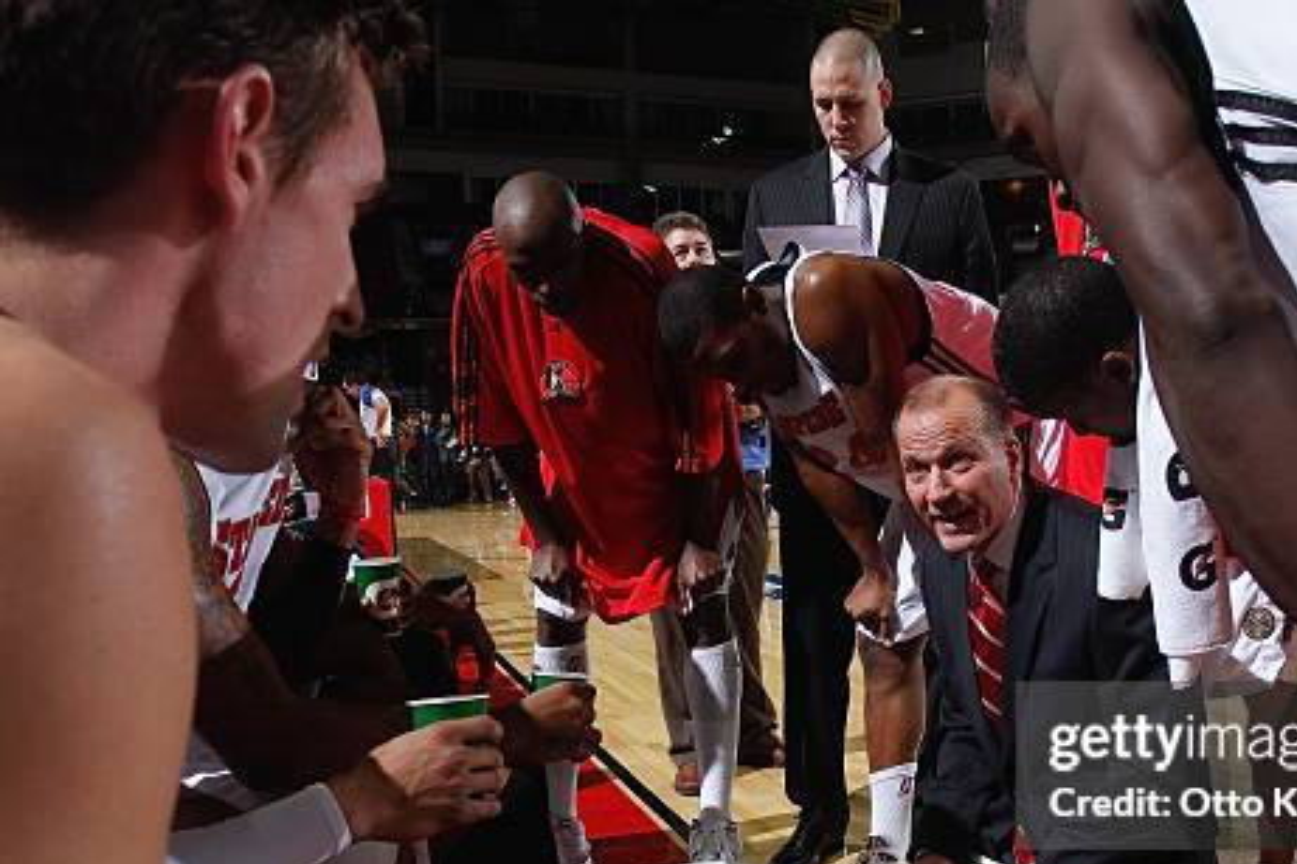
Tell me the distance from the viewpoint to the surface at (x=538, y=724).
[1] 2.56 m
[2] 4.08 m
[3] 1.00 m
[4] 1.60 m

[1] 2.56 m

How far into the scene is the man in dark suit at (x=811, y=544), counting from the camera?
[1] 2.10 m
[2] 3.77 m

[2] 3.77 m

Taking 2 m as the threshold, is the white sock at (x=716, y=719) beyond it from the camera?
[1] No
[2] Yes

[2] Yes

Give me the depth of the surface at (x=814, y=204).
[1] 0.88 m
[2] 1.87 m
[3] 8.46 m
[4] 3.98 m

[4] 3.98 m

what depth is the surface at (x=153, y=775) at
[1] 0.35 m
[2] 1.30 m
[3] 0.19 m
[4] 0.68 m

[2] 1.30 m

